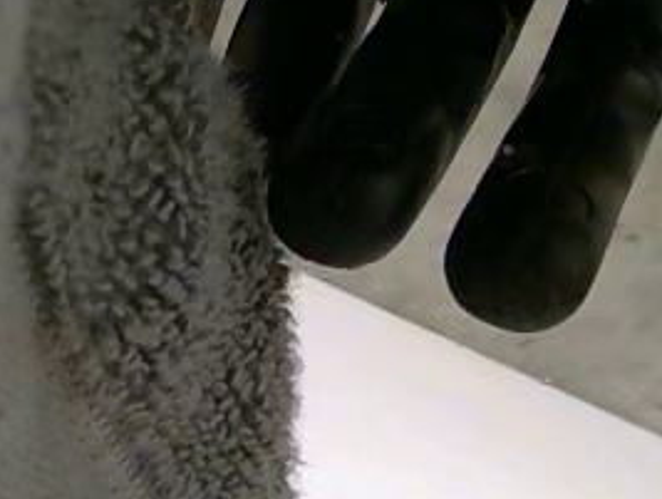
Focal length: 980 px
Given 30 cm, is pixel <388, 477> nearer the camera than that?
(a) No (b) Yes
(a) No
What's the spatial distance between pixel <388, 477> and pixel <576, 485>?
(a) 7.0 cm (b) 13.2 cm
(b) 13.2 cm
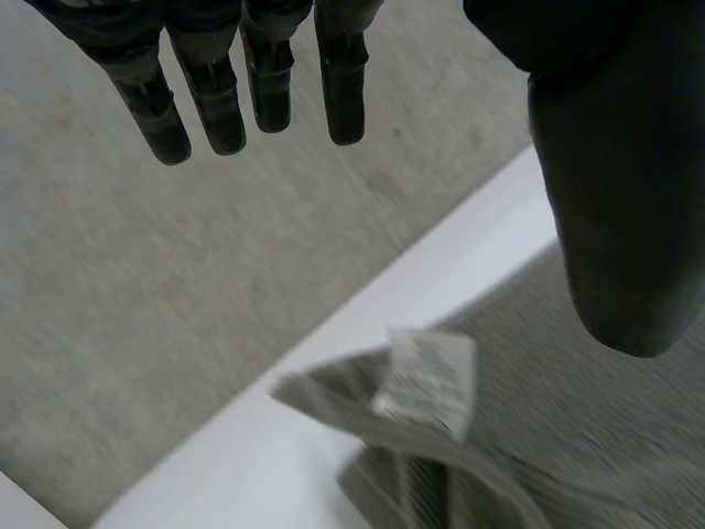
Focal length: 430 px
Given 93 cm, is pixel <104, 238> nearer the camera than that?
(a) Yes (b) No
(a) Yes
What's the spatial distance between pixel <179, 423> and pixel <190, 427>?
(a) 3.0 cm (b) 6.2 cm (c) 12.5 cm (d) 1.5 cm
(d) 1.5 cm
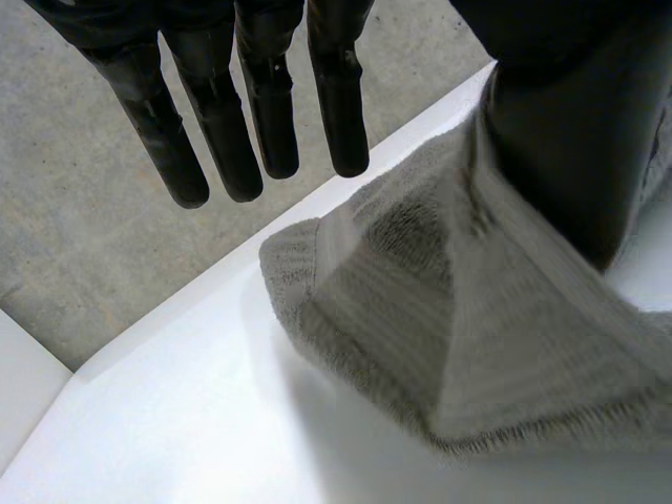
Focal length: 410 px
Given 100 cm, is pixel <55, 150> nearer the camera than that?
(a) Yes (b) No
(a) Yes
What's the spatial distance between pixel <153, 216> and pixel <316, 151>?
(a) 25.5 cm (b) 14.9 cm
(a) 25.5 cm
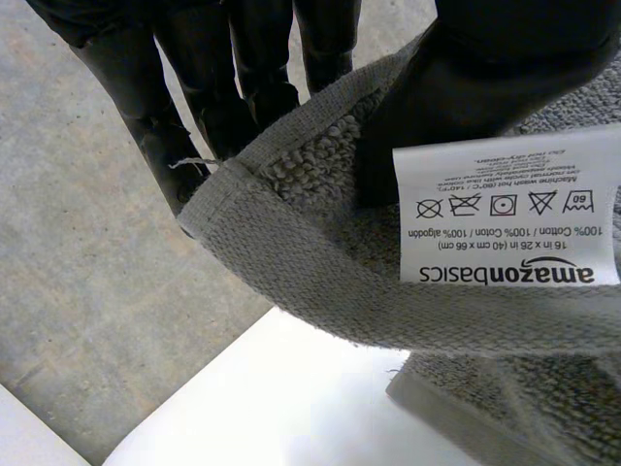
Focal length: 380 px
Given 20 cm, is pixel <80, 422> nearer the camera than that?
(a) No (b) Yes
(a) No
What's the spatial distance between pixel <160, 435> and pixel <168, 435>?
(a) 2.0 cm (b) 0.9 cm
(a) 2.0 cm
